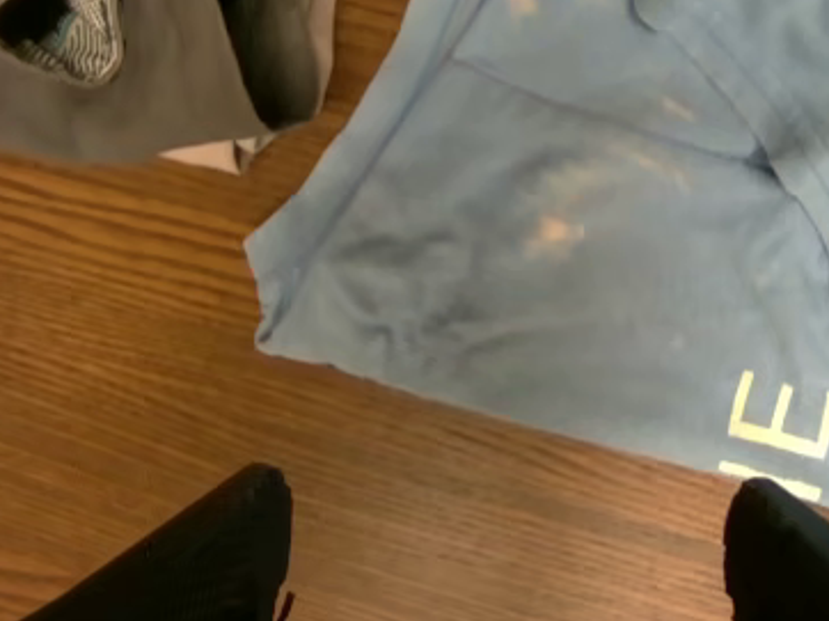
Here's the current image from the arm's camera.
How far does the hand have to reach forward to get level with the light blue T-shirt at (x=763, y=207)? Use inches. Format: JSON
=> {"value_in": 5.7}
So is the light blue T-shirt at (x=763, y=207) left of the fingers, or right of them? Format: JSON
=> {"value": "right"}
